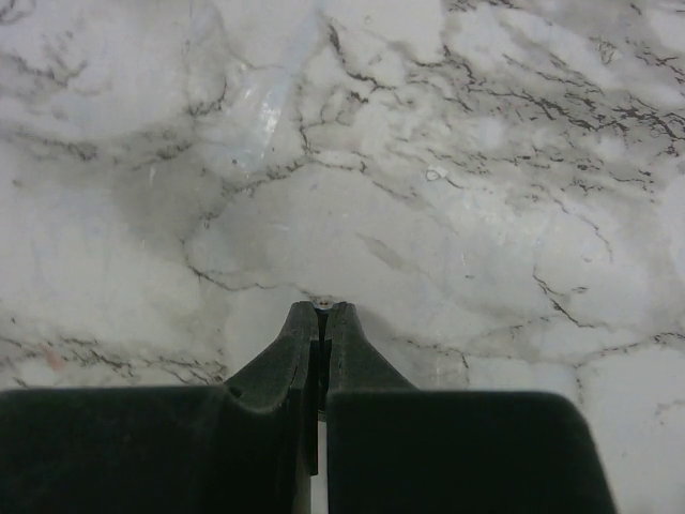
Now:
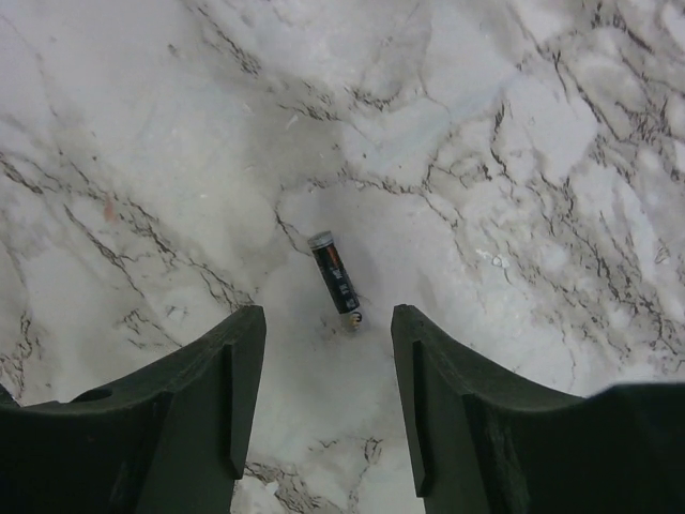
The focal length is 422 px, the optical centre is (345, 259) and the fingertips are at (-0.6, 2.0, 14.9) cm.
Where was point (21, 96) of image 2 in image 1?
out of view
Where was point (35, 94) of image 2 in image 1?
out of view
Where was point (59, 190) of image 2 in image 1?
[2, 367]
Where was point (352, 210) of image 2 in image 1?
[257, 219]
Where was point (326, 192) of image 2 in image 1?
[223, 218]
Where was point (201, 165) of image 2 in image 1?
[102, 266]
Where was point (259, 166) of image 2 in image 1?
[150, 235]
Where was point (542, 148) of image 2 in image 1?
[397, 37]
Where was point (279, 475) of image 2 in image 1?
out of view
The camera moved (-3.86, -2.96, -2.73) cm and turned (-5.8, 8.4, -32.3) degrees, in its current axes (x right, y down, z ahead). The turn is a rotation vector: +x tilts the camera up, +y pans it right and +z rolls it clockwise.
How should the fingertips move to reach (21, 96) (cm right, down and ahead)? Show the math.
Same point in image 1: out of view, so can't triangulate
Depth by eye ≈ 16.2 cm
Right of the camera ≈ -12.6 cm
Down from the camera ≈ -6.3 cm
Offset = (right, down, depth) - fingertips = (-12.6, -6.3, 16.2) - (-0.6, 2.0, 14.9) = (-12.0, -8.3, 1.3) cm
If I closed now, would that point be between the fingertips? no
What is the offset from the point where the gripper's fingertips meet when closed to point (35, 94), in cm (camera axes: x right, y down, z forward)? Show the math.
Same point in image 1: out of view, so can't triangulate
Depth by eye ≈ 16.1 cm
Right of the camera ≈ -12.0 cm
Down from the camera ≈ -6.4 cm
Offset = (right, down, depth) - fingertips = (-12.0, -6.4, 16.1) - (-0.6, 2.0, 14.9) = (-11.4, -8.4, 1.2) cm
If I closed now, would that point be between the fingertips? no
